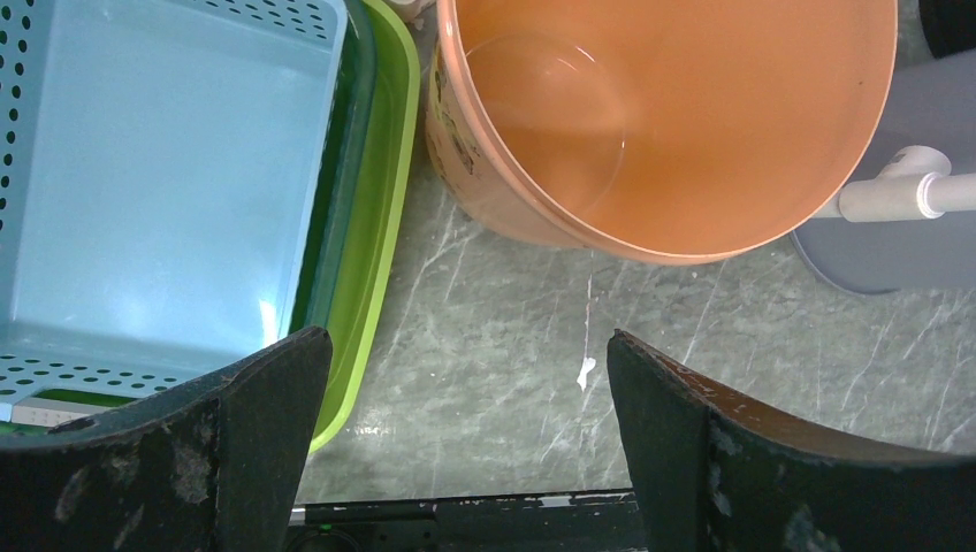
Q1. How far forward must the end effector still travel before its fingertips draw even with the container located at 167,94?
A1. 0.250 m

Q2. If the gripper moves 0.24 m in the direction it points, is it still short of the bucket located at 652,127, or not?
A2. Yes

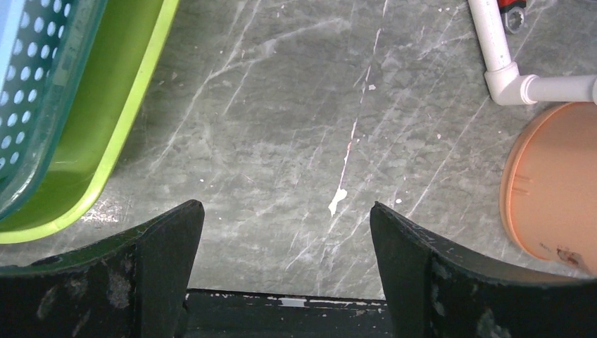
Q3. How far forward must the end effector still travel before its fingertips draw even with the container located at 548,189?
A3. 0.137 m

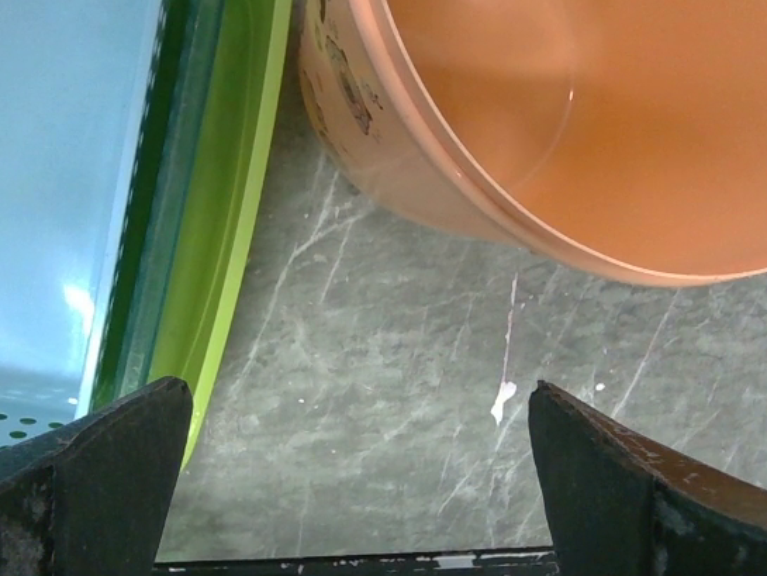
Q4. How far forward must the end effector still travel before its fingertips draw even with the bucket located at 666,131?
A4. 0.210 m

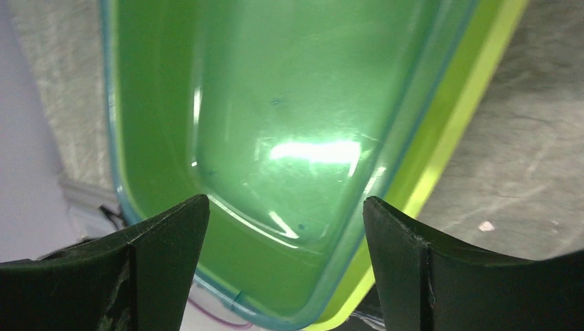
Q5. How far forward must the end effector still travel before its fingertips draw even with the large container located at 270,93?
A5. 0.161 m

